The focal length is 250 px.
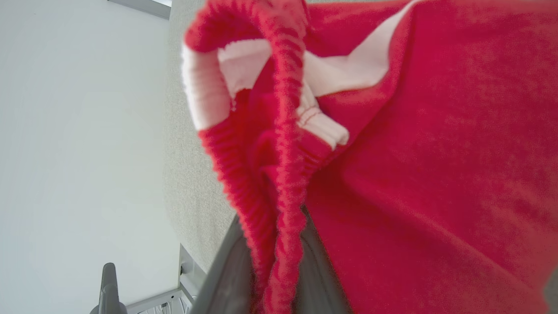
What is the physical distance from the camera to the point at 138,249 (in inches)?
31.31

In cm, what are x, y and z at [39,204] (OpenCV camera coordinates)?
(-59.9, 11.9, 58.3)

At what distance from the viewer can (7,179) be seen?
1.754 feet

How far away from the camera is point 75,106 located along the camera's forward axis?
0.593m

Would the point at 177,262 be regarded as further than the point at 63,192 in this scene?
Yes

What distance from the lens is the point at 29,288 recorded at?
59.3cm

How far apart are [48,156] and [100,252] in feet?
1.063

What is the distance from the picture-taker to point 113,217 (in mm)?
707

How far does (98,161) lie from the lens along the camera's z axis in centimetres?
65.4

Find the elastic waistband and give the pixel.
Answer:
[286,130]

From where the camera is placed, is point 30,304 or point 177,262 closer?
point 30,304

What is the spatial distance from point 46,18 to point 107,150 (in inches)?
12.93

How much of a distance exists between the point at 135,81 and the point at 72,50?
145 millimetres

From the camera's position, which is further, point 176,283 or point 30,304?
point 176,283

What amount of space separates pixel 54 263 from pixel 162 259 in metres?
0.306

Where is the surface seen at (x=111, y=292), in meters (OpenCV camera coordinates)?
(-0.147, 0.119, 0.206)

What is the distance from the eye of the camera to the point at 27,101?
525 mm

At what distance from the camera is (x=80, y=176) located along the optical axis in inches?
24.91
